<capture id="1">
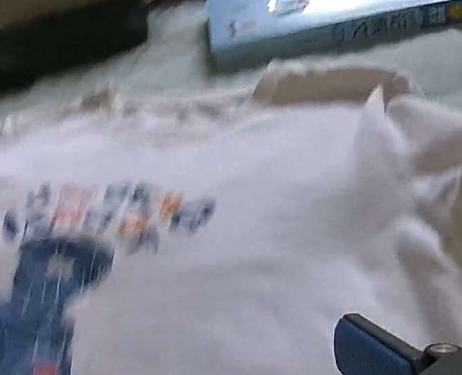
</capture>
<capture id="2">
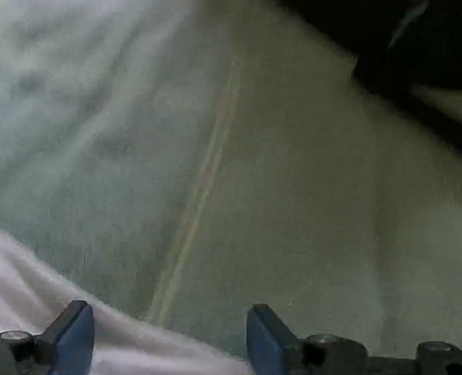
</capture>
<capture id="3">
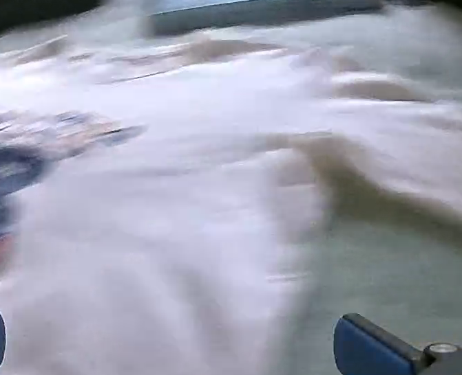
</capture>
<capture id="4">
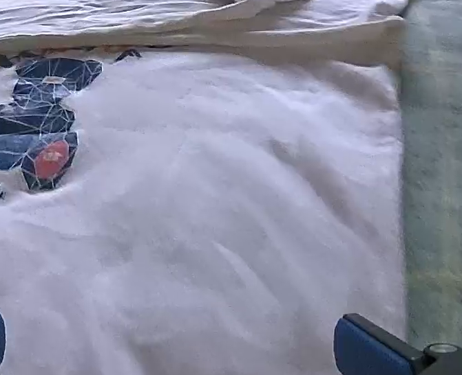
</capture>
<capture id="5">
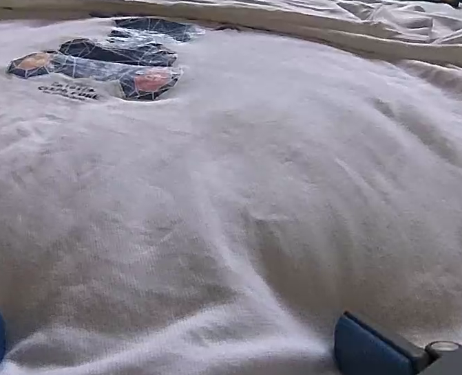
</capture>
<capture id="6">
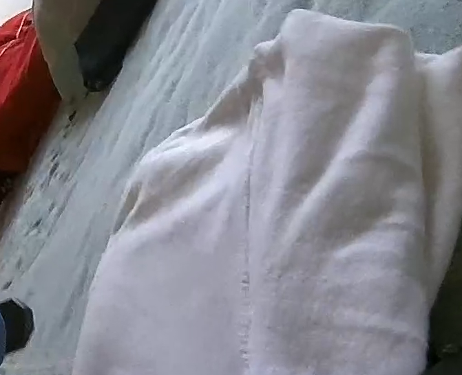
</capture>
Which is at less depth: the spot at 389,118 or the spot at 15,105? Of the spot at 389,118 and the spot at 15,105, nearest the camera position is the spot at 389,118.
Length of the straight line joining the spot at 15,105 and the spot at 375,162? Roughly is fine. Measured point to point, the spot at 15,105 and the spot at 375,162 are 111 cm apart.
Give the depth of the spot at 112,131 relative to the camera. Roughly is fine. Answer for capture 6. The z-distance from the camera to the spot at 112,131 is 56 cm.
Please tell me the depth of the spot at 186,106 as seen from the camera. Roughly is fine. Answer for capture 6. Relative to the camera, the spot at 186,106 sits at a depth of 35 cm.
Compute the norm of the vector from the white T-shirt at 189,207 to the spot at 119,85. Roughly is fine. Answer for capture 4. The distance of the white T-shirt at 189,207 from the spot at 119,85 is about 12 cm.
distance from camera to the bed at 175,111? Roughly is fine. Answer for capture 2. In camera coordinates, the bed at 175,111 has a depth of 24 cm.
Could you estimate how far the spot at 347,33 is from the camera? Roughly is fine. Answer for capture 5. In camera coordinates, the spot at 347,33 has a depth of 34 cm.
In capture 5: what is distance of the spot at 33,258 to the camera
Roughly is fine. Along the camera's viewing axis, the spot at 33,258 is 15 cm out.
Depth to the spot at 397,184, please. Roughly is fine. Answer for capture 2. The camera sees the spot at 397,184 at a depth of 24 cm.
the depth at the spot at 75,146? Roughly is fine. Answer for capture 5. The distance between the lens and the spot at 75,146 is 21 cm.
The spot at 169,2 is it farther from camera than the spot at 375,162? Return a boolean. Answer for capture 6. true
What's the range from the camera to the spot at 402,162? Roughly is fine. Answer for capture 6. The spot at 402,162 has a depth from the camera of 11 cm.
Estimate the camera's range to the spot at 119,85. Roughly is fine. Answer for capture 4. In camera coordinates, the spot at 119,85 has a depth of 31 cm.
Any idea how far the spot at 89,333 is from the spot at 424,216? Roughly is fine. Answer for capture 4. A string stretched from the spot at 89,333 to the spot at 424,216 would measure 15 cm.
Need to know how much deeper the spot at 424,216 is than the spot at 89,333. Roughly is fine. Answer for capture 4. The distance from the camera to the spot at 424,216 minus the distance to the spot at 89,333 comes out to 3 cm.
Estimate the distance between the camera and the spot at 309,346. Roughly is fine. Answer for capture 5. The camera sees the spot at 309,346 at a depth of 14 cm.
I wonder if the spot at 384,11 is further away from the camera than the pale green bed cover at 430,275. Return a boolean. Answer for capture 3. true
